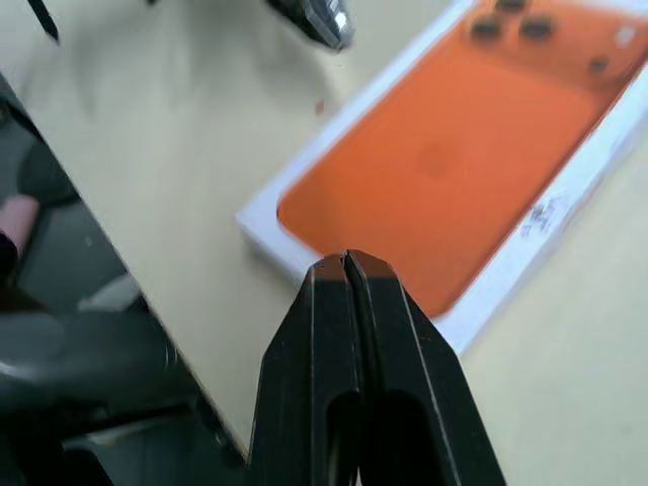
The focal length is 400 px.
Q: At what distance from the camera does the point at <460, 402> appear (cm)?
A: 5.6 centimeters
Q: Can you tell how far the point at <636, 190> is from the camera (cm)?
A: 14.8 centimeters
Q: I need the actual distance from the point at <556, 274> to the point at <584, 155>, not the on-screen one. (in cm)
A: 4.9 centimeters
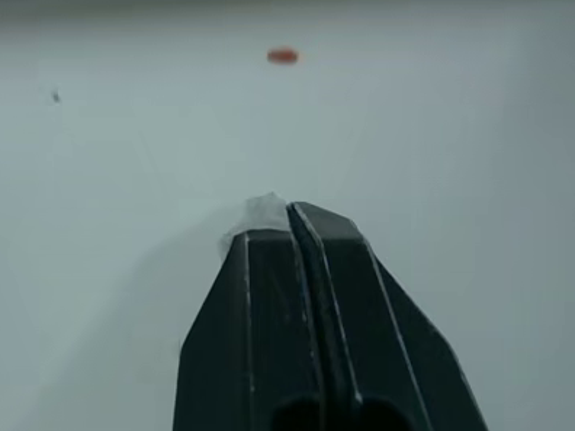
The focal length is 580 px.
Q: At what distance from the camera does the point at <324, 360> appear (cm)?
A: 6.3 centimeters
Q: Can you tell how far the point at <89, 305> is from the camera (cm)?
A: 10.4 centimeters
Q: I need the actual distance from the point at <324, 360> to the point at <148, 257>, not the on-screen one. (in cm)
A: 5.5 centimeters
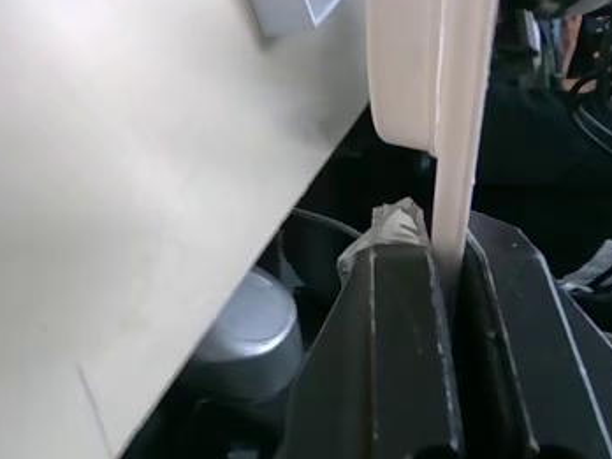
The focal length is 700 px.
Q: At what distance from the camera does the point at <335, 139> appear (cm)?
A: 28.3 centimeters
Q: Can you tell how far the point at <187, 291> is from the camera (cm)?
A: 20.7 centimeters
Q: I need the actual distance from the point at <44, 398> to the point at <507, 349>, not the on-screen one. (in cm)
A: 13.0 centimeters
